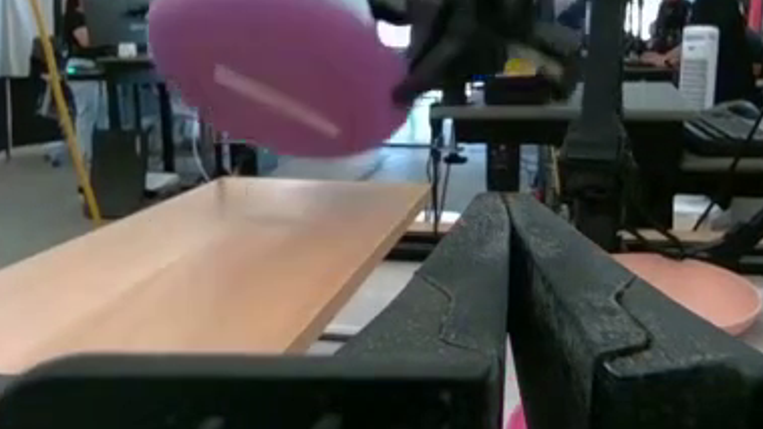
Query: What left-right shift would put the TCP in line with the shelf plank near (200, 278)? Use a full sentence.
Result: For the fingers to line up with the shelf plank near (200, 278), the hand should shift 5.5 inches left.
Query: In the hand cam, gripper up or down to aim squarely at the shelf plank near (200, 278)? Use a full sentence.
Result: In the camera picture, the vertical way to aim at the shelf plank near (200, 278) is down.
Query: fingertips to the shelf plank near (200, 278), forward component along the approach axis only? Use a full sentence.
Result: The axial distance from the jaws to the shelf plank near (200, 278) is 7.8 inches.
